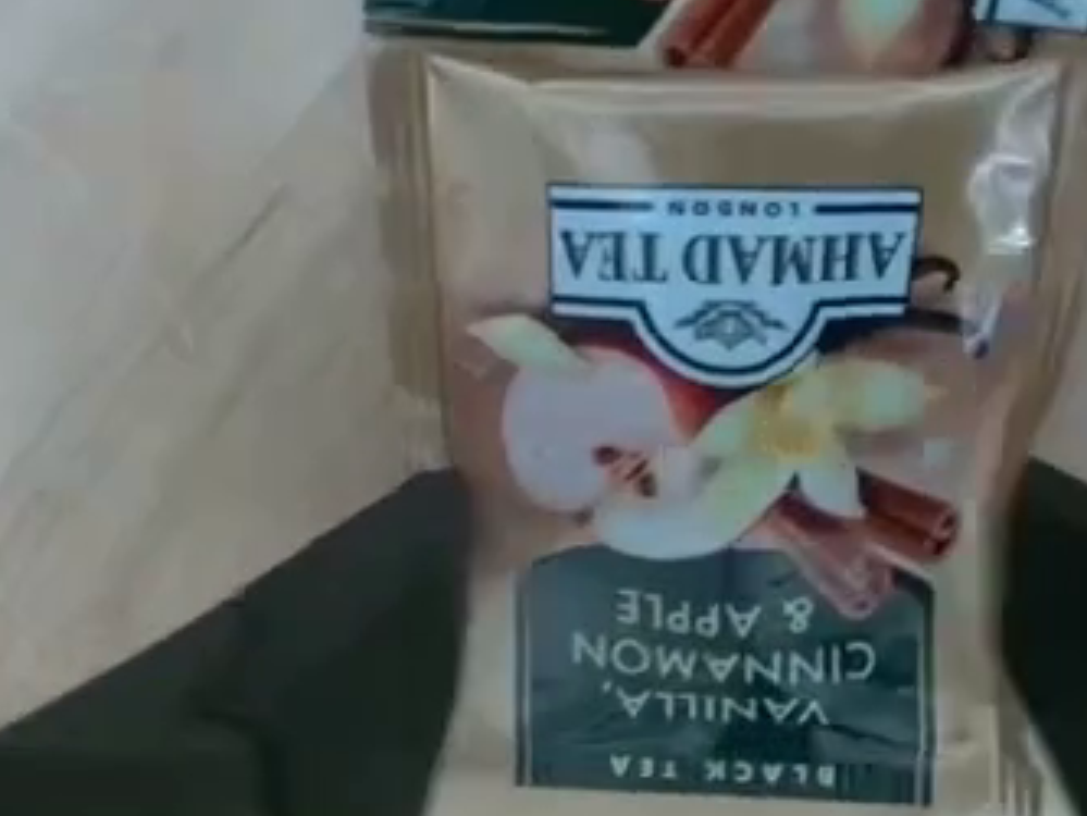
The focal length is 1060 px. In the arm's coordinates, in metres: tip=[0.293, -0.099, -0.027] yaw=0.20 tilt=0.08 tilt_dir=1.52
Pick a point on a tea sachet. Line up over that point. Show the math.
Tea sachet: pixel (729, 474)
Going straight down, the gripper lands at: (716, 488)
Offset right in the image ≈ -0.002 m
Offset up in the image ≈ 0.012 m
Image right, in the arm's axes = (cos(yaw), sin(yaw)) = (cos(0.20), sin(0.20)) = (0.980, 0.199)
Image up, in the arm's axes = (-sin(yaw), cos(yaw)) = (-0.199, 0.980)
Move = offset right × image right + offset up × image up = -0.002 × (0.980, 0.199) + 0.012 × (-0.199, 0.980) = (-0.004, 0.011) m
Target = tip + move = (0.293, -0.099) + (-0.004, 0.011) = (0.289, -0.088) m
Length of the move = √((-0.004)² + 0.011²) = 0.012 m
Lined up before the move (within 0.02 m)? 0.012 < 0.02, so yes
